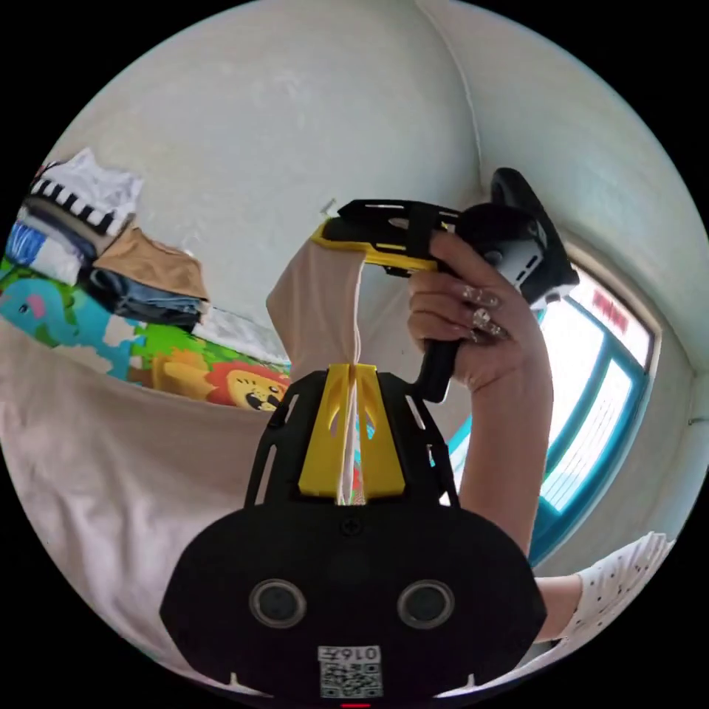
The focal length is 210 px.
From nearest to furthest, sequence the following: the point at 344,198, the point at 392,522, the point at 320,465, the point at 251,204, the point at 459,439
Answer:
1. the point at 392,522
2. the point at 320,465
3. the point at 251,204
4. the point at 344,198
5. the point at 459,439

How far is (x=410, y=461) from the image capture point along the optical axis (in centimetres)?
6.7

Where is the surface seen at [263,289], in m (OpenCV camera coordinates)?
(-0.465, -0.356, 0.935)

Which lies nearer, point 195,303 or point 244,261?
point 195,303

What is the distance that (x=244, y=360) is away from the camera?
59.5cm

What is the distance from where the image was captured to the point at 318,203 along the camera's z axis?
83.3 centimetres

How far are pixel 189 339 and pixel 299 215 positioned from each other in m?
0.746

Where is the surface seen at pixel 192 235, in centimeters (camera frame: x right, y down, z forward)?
(-63.0, -48.1, 55.7)

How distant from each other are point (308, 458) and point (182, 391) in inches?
15.15

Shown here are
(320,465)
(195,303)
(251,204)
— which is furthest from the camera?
(251,204)

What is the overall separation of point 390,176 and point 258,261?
92.0 centimetres

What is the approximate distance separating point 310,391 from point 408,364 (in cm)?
166.9

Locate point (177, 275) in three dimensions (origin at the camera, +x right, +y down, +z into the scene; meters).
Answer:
(-0.505, -0.240, 0.425)

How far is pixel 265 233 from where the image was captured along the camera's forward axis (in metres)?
0.772

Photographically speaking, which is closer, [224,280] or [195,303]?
[195,303]

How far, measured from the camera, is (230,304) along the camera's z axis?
0.855 meters

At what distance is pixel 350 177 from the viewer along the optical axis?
0.825m

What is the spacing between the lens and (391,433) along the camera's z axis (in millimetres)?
79

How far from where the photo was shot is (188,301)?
1.405 ft

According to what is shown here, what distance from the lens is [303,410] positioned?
0.087 m

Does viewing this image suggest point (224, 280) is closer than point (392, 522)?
No

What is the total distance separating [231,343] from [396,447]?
2.163ft

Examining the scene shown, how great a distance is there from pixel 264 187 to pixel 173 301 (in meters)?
0.613
